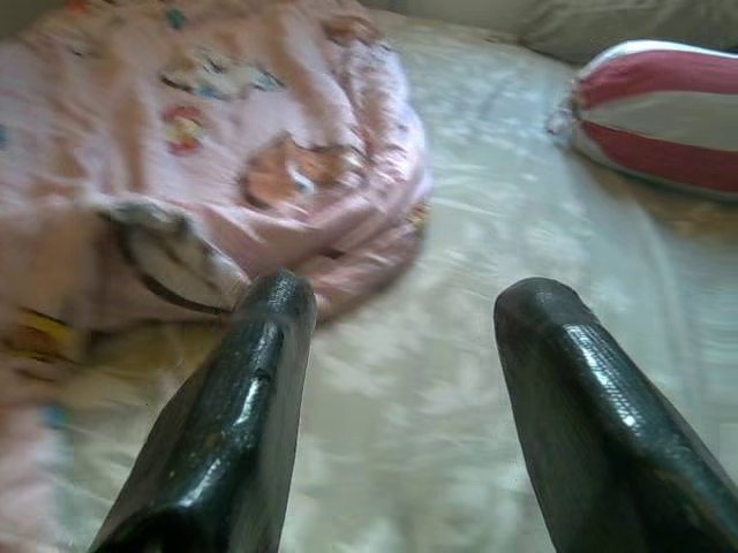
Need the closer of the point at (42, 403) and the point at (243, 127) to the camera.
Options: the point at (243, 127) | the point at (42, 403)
the point at (42, 403)
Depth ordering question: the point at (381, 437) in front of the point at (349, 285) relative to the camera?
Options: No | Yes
Yes
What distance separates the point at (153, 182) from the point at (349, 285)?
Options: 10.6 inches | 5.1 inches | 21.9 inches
10.6 inches
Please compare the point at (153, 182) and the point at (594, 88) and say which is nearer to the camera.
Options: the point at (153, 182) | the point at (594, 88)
the point at (153, 182)
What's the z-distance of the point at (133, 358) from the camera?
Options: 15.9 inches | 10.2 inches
15.9 inches
